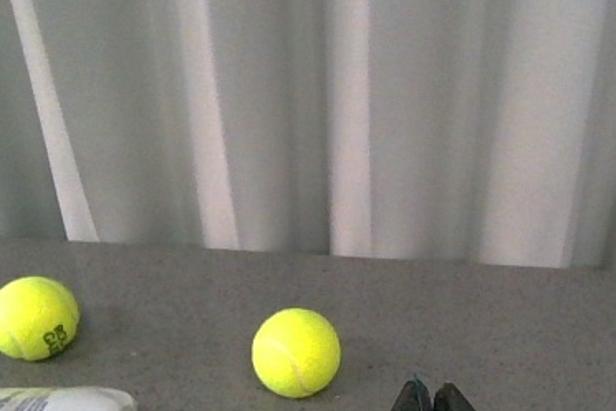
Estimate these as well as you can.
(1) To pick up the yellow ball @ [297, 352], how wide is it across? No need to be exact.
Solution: 7 cm
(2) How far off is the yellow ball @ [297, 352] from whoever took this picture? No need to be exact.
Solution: 48 cm
